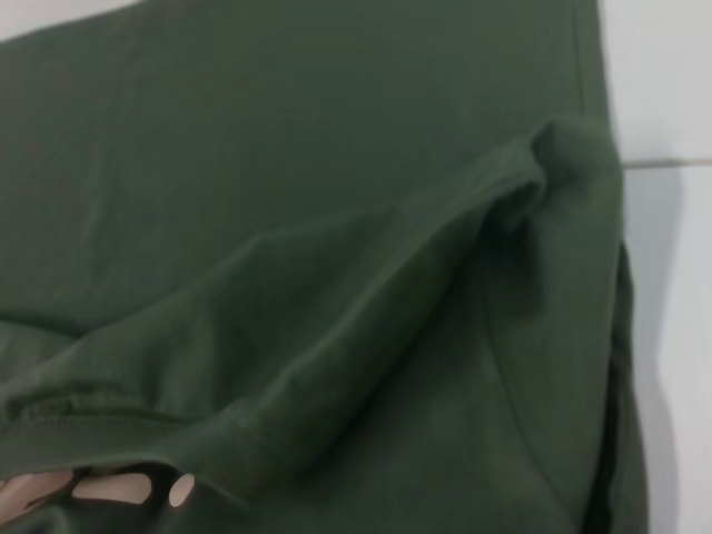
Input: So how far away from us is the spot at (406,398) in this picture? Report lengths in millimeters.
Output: 259
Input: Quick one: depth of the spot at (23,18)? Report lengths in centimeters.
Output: 53.2
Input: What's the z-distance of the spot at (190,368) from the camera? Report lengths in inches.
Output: 11.5
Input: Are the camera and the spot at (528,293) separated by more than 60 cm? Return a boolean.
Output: false
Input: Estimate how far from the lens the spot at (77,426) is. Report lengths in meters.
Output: 0.295
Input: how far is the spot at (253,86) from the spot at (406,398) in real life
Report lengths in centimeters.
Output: 22.6
